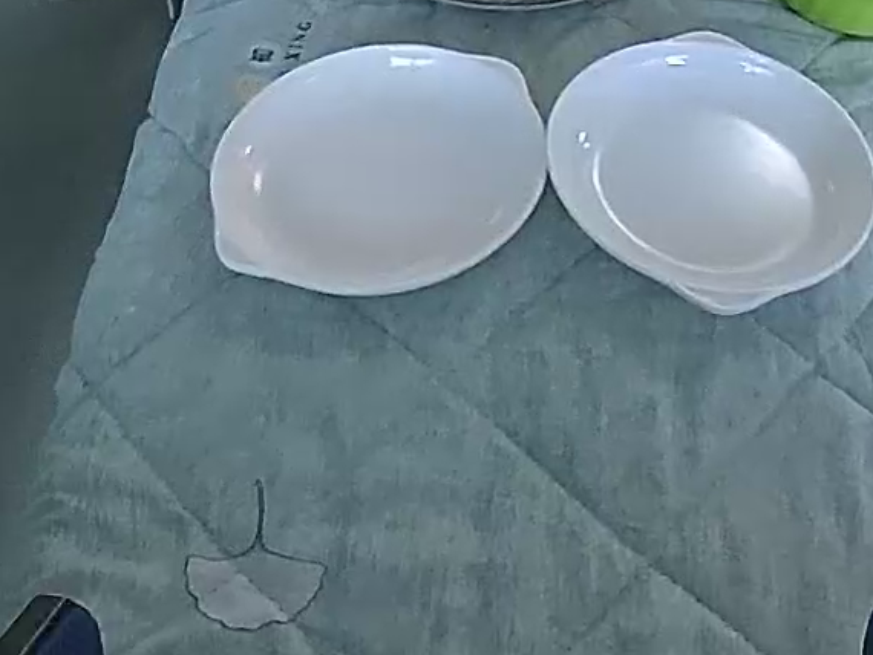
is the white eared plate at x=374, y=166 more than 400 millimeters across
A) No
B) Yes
A) No
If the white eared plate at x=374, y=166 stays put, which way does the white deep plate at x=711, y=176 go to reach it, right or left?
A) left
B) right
A) left
